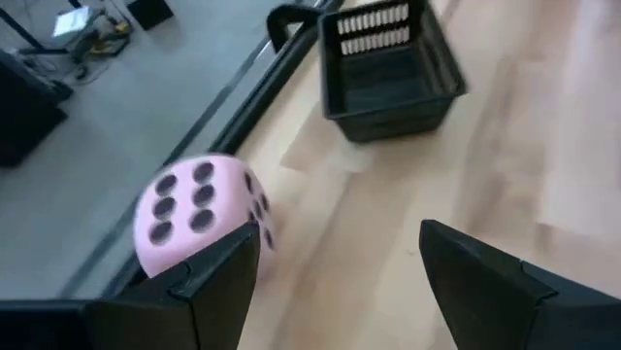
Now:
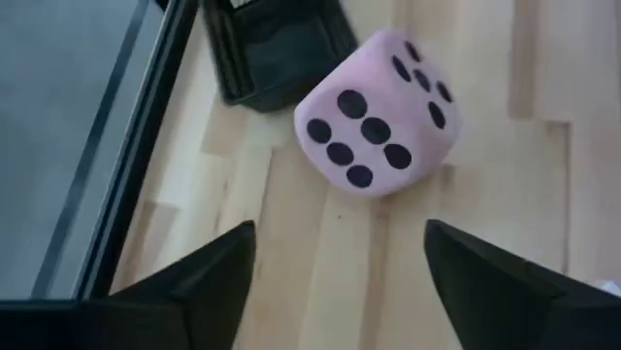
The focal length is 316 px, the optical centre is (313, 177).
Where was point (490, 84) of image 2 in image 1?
[597, 153]
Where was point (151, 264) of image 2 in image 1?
hidden
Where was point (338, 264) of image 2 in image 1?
[400, 304]
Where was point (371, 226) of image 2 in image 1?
hidden
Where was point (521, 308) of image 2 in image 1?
on the gripper
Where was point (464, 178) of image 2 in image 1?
[562, 242]
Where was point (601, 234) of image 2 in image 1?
out of view
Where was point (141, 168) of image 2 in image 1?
hidden
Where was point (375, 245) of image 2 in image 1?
hidden
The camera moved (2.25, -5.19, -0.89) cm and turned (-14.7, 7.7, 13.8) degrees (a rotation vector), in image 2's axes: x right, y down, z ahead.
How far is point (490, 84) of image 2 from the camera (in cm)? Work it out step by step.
Match in image 1: (597, 153)
Lens distortion: small
Without the rotation = (597, 153) rotated by (14.7, -7.7, -13.8) degrees = (524, 13)
Parallax in y = 13 − 84 = -71 px
Pixels from centre = 13 − 177 = -164 px
Depth = (focal length × move down − pixels from centre × move ahead) ÷ parallax = (316 × (-5.19) − (-164) × (-0.89)) ÷ (-71) = (-1640.04 − 145.96) ÷ (-71) = -1786 ÷ (-71) = 25.2 cm
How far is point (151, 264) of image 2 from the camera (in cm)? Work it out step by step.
Match in image 1: hidden, so can't triangulate
Depth ≈ 28.3 cm
